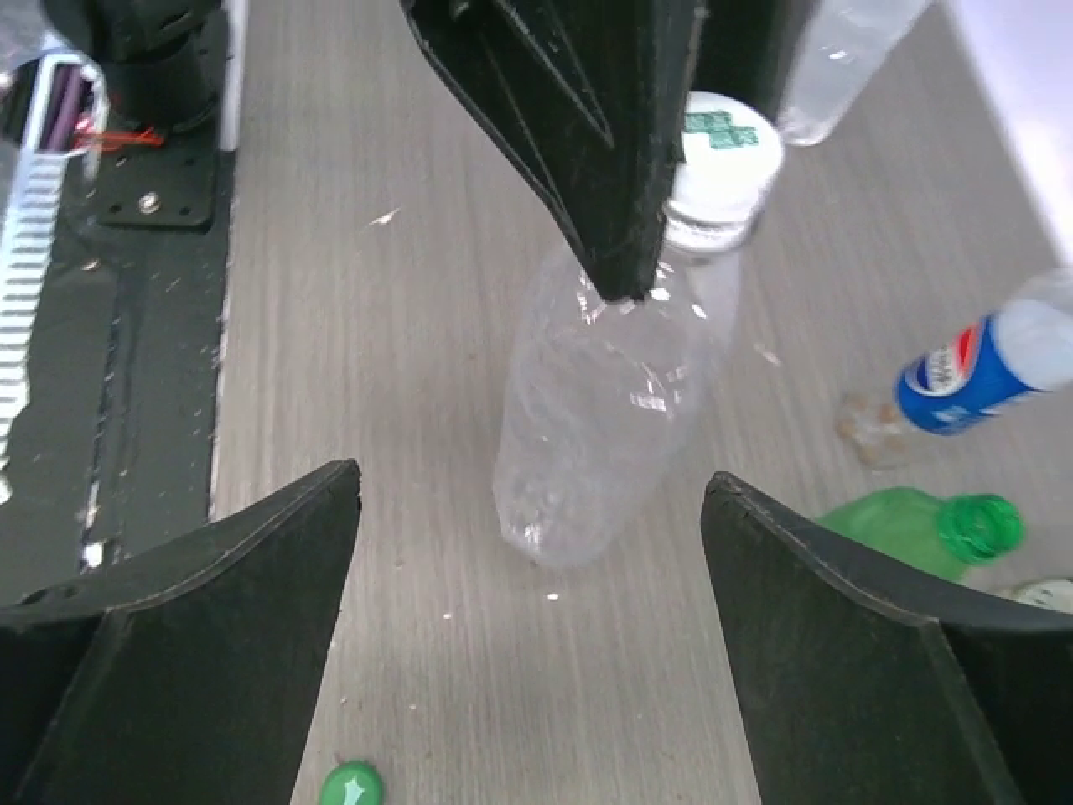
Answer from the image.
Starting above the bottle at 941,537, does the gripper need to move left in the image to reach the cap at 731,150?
Yes
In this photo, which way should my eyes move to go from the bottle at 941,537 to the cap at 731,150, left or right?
Left
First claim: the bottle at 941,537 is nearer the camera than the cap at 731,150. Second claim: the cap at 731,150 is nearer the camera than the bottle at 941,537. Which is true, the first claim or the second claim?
The second claim
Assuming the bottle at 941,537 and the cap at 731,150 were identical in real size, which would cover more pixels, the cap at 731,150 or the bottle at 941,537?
The cap
